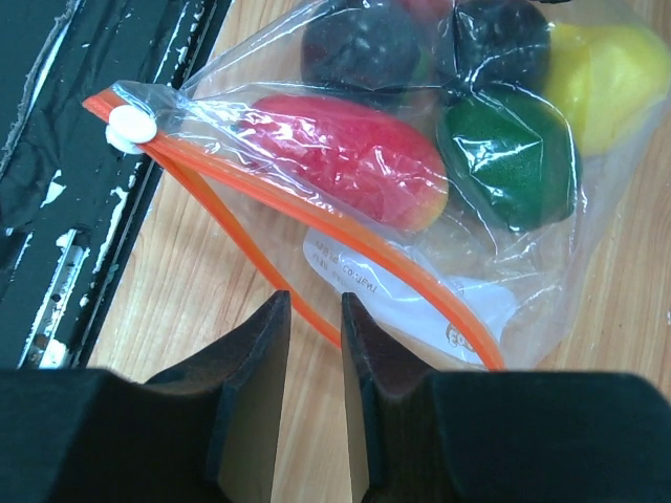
(1) Depth reading at the spot at pixel column 583, row 480? A rough figure will do.
Solution: 29 millimetres
(2) From where the camera is, is the spot at pixel column 223, row 155 the more distant one compared to the spot at pixel column 35, row 365?
Solution: no
(3) Now find how far the spot at pixel column 344, row 24 is from the spot at pixel column 35, row 365. A rough figure will do.
Solution: 239 millimetres
(4) Who is nearer to the camera, the spot at pixel column 344, row 24 or the spot at pixel column 398, row 362?
Solution: the spot at pixel column 398, row 362
(5) How far back from the lens is the spot at pixel column 217, row 462? A rough figure will do.
Solution: 60 millimetres
(6) what is distance of the spot at pixel column 574, row 315 to the camera
A rough figure will do.
Solution: 274 millimetres
(7) Between the spot at pixel column 398, row 362 and the spot at pixel column 574, row 315, what's the distance? A rough figure will do.
Solution: 242 millimetres
